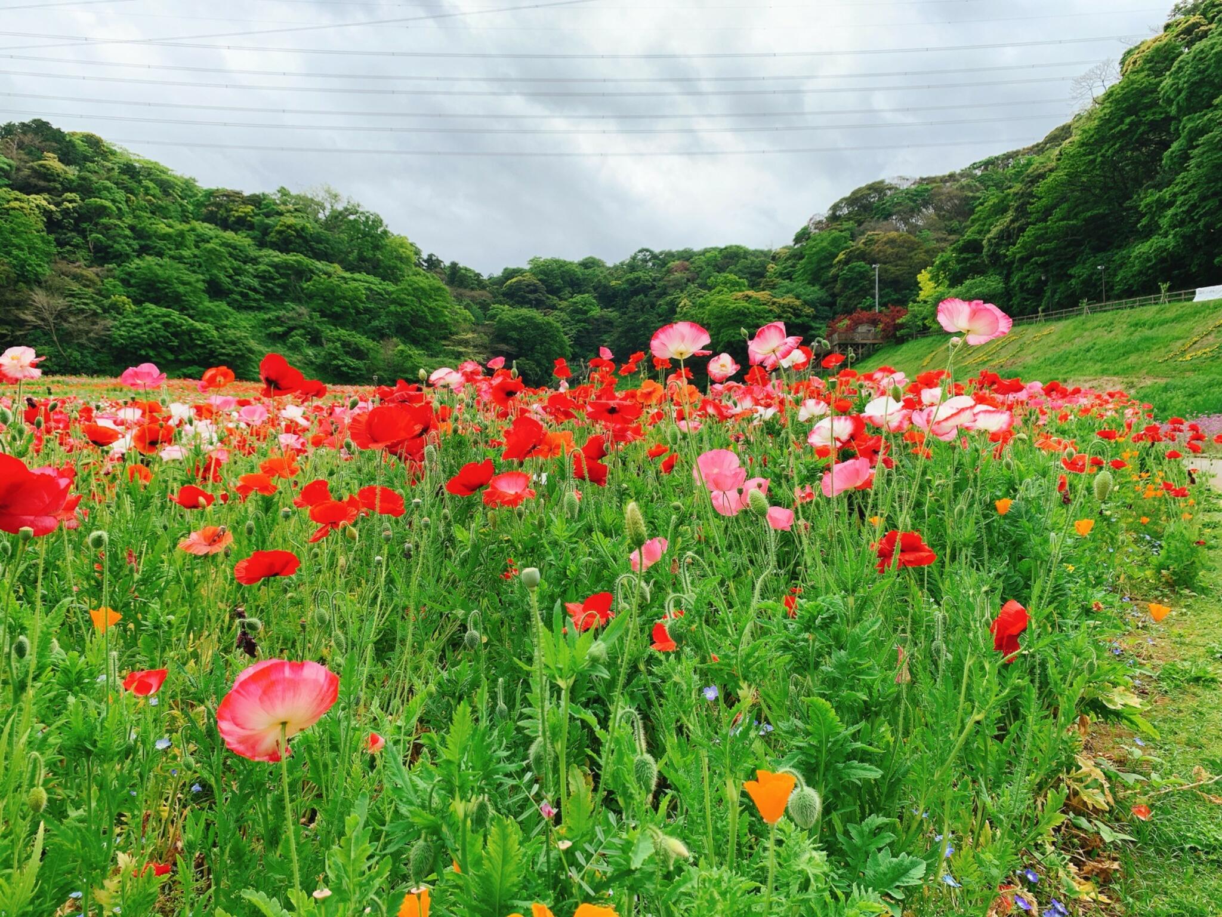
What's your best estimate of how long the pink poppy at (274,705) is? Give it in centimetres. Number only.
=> 7.2
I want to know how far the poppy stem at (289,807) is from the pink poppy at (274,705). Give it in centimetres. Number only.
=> 5.5
